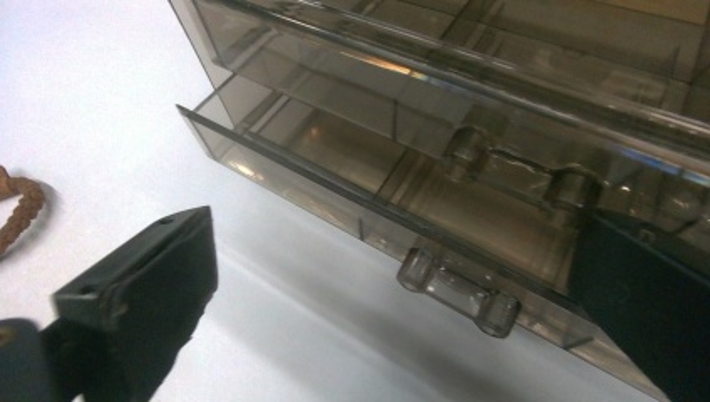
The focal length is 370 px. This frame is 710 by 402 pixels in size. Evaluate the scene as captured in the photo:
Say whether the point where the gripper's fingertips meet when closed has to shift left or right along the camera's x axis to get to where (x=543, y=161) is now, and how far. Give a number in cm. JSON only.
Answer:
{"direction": "right", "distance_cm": 3.6}

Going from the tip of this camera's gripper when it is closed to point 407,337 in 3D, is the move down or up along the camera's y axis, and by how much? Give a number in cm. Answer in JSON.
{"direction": "down", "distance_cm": 5.0}

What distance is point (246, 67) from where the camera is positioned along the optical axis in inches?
4.89

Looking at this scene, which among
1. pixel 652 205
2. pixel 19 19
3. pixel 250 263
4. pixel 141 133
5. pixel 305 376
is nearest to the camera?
pixel 652 205

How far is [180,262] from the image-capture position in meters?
0.074

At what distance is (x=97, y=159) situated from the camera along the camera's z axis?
0.209 metres

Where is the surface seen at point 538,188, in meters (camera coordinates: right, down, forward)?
(0.044, -0.003, 0.087)

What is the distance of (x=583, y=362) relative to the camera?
5.53 inches

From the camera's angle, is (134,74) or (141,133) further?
(134,74)

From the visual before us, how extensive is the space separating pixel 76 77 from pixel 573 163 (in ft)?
0.989

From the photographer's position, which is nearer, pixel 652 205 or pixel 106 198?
pixel 652 205

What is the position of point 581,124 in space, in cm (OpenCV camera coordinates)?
(4.6, -1.5, 7.4)

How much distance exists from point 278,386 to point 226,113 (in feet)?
0.373

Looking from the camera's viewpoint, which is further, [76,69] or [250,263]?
[76,69]

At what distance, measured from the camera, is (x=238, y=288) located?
6.51 inches

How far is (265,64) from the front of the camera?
0.116 metres

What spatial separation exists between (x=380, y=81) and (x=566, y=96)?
0.043 meters

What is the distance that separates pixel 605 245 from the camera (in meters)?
0.076

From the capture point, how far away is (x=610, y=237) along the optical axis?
0.074 metres

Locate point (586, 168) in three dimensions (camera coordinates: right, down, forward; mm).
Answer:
(52, -7, 81)

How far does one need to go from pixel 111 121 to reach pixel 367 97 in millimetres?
197

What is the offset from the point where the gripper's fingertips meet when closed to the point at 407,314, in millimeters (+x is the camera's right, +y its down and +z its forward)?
(14, 42, 42)

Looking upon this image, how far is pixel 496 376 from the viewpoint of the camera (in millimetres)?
141

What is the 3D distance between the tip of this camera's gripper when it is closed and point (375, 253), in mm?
60

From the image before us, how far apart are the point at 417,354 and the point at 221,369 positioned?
80 mm

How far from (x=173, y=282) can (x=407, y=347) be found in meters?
0.105

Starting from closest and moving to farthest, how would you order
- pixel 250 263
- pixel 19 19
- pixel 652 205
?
pixel 652 205
pixel 250 263
pixel 19 19
